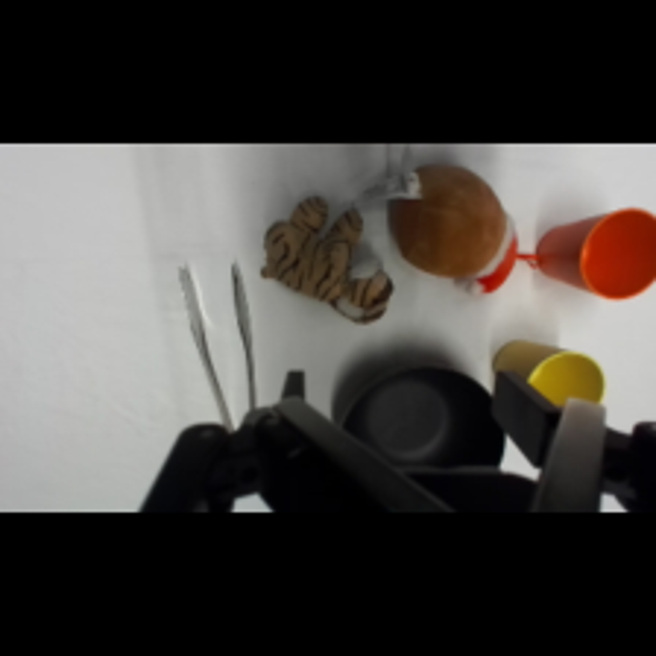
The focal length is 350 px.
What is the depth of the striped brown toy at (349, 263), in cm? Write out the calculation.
Physical size ≈ 12.3 cm
Opposite edges: (274, 226), (392, 285)
Apparent size = √((392 − 274)² + (285 − 226)²) = 132 px
Distance from the camera = focal length × physical size ÷ apparent size = 350 × 12.3 ÷ 132 = 32.6 cm
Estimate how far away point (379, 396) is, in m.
0.413
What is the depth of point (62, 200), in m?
0.352
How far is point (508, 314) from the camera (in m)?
0.408
